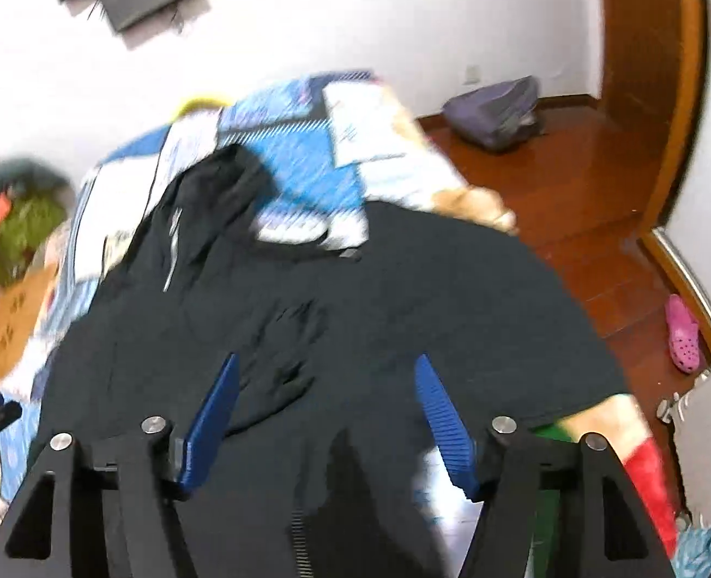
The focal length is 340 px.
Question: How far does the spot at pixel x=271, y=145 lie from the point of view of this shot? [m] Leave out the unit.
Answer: 0.58

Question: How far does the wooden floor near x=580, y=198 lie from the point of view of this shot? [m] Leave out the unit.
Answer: 1.04

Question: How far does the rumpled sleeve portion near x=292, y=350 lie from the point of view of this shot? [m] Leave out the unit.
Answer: 0.28

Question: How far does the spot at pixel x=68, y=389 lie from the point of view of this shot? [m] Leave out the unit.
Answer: 0.29

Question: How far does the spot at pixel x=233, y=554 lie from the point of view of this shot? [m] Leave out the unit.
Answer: 0.16

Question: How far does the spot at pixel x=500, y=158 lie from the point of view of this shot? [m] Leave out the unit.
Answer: 1.24

